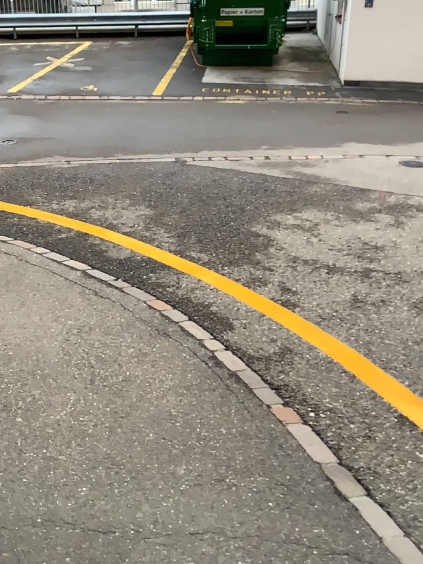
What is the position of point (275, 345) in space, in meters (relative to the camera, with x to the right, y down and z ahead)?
(0.36, 0.35, 3.78)

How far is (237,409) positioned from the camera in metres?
3.21

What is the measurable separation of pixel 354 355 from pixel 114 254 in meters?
2.01

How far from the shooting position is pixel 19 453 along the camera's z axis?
2849mm

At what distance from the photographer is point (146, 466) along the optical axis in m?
2.82

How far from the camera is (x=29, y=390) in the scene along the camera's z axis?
3.27 meters

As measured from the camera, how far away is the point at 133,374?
3440 mm

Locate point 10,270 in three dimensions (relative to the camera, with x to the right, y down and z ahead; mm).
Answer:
(-1386, -77, 4552)

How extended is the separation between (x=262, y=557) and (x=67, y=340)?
68.9 inches

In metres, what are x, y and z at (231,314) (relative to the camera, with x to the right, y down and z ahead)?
(0.12, 0.20, 4.10)

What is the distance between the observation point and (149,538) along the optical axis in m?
2.48

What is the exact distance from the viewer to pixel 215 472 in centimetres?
281

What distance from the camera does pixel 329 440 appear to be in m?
3.02

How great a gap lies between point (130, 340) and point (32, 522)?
4.52 ft

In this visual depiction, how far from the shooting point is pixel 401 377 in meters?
3.50
